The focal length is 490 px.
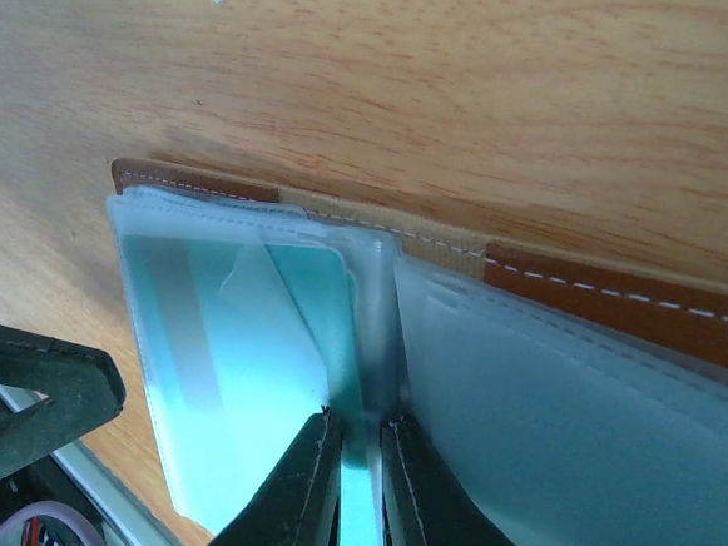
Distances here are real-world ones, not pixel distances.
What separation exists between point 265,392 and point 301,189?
42 millimetres

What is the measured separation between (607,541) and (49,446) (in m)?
0.12

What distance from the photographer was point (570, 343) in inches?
2.53

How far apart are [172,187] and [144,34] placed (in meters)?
0.03

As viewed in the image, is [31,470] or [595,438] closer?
[595,438]

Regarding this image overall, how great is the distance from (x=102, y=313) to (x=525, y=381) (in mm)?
155

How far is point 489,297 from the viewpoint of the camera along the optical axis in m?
0.07

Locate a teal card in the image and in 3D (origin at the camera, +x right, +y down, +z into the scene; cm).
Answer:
(365, 500), at (0.0, 4.3, 9.4)

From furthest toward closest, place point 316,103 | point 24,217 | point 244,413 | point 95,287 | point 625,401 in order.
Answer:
point 24,217 > point 95,287 > point 244,413 > point 316,103 > point 625,401

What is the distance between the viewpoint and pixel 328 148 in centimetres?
8.5

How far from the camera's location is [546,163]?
64mm

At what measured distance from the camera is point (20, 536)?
29.4 cm

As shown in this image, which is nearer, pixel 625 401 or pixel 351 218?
pixel 625 401

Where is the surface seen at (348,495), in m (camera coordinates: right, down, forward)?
(-0.003, 0.043, 0.095)

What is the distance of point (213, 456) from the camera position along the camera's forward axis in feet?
0.39

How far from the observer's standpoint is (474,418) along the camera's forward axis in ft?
0.25

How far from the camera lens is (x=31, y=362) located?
0.11 m

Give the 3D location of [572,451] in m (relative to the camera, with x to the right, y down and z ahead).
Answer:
(0.029, 0.024, 0.068)
